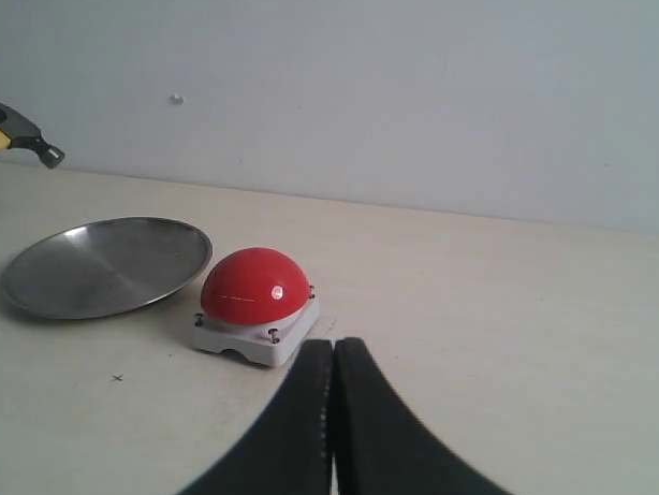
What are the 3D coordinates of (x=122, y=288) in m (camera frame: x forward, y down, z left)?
(0.545, 0.042, 0.211)

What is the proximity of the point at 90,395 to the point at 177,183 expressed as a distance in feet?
1.555

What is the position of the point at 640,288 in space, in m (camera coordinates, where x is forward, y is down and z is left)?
(0.537, 0.041, -0.311)

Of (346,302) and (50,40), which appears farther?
(50,40)

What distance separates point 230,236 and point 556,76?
421mm

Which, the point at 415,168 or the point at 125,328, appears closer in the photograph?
the point at 125,328

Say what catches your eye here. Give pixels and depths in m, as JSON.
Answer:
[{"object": "red button", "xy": [254, 287], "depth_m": 0.420}, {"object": "plate", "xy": [104, 264], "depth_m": 0.589}]

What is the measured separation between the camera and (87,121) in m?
0.826

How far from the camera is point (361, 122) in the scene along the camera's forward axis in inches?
27.08

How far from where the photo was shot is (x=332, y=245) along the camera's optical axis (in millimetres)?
626

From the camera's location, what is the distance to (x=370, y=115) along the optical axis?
0.679 m

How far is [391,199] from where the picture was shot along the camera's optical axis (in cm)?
72.9

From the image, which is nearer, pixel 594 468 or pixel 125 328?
pixel 594 468

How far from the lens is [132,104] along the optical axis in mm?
786

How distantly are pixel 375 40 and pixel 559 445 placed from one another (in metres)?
0.478

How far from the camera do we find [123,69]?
0.760 meters

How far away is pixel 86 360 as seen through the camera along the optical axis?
0.444 metres

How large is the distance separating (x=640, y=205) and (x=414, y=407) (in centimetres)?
42.4
